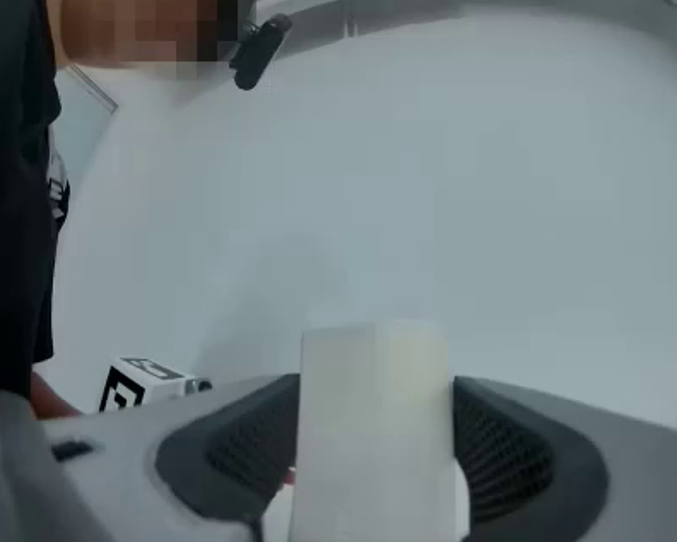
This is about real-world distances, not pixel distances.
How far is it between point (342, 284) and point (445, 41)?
1175 millimetres

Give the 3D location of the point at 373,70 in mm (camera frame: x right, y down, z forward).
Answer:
(119, -866, 934)

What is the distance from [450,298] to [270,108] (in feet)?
3.711

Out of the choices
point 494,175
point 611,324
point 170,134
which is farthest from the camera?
point 170,134

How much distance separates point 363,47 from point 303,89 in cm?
38.0

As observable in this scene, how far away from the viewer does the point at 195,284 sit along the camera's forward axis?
0.927m

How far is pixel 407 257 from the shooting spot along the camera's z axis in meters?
0.672

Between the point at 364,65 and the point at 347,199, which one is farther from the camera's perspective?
the point at 364,65

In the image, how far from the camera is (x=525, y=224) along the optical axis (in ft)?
1.876

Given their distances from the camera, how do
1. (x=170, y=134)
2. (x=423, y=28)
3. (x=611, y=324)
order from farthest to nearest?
(x=170, y=134)
(x=423, y=28)
(x=611, y=324)

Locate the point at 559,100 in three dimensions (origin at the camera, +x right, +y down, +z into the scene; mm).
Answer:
(776, -627, 604)

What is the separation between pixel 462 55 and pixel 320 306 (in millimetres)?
1155

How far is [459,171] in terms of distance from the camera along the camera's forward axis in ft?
2.227

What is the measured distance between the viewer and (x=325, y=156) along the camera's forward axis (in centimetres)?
87.4

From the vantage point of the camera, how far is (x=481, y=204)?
2.071 feet

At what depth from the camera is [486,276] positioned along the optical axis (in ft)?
1.911

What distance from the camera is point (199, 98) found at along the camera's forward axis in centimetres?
140.5

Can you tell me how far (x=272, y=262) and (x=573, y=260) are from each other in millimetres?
878

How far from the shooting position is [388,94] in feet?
2.824

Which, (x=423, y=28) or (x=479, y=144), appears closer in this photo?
(x=479, y=144)

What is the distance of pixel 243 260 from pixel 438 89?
37.05 inches

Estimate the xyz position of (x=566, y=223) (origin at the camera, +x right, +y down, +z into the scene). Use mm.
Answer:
(616, -127, 527)
